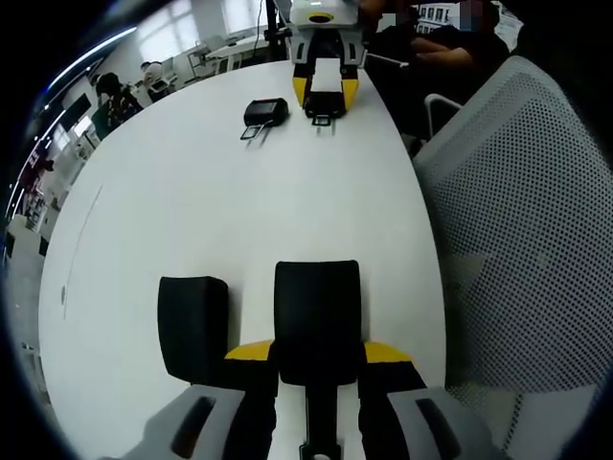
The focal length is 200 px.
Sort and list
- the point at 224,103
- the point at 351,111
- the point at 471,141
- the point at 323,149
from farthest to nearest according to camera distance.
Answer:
the point at 224,103 > the point at 351,111 > the point at 323,149 > the point at 471,141

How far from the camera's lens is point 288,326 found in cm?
10.1

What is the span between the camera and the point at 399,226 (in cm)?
15.6

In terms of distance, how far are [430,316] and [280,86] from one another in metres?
0.40

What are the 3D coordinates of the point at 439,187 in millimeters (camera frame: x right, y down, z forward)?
(121, -55, 167)

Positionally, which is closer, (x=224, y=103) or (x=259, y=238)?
(x=259, y=238)

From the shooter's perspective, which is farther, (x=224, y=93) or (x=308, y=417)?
(x=224, y=93)

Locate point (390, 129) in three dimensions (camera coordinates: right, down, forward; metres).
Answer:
(0.093, -0.141, 0.211)

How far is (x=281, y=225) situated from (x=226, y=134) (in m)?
0.17

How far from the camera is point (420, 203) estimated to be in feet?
0.54

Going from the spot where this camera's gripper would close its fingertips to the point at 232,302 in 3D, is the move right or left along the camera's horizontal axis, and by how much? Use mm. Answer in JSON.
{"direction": "left", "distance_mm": 65}

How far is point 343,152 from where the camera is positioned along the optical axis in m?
0.19

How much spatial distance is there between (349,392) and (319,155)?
0.682 ft

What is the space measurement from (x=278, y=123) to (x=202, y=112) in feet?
0.60

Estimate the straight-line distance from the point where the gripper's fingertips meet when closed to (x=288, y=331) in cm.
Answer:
2.6

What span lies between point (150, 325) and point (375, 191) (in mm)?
241

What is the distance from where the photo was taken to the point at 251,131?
21.3 centimetres

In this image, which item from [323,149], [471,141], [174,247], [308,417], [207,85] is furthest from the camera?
[207,85]

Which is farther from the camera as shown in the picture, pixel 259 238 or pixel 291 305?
pixel 259 238

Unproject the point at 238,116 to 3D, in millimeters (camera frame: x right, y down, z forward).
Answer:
(-114, -188, 242)

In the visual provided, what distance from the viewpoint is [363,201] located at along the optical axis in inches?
6.58

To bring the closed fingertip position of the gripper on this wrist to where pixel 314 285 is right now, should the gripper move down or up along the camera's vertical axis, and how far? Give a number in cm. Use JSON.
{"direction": "up", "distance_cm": 3.6}

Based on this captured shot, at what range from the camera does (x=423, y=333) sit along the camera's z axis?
4.77 inches

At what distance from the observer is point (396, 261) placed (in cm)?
14.5

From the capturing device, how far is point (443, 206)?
162 mm

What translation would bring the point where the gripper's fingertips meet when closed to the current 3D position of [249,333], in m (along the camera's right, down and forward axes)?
(-0.050, 0.005, 0.012)

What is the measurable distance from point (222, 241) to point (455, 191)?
21.0 cm
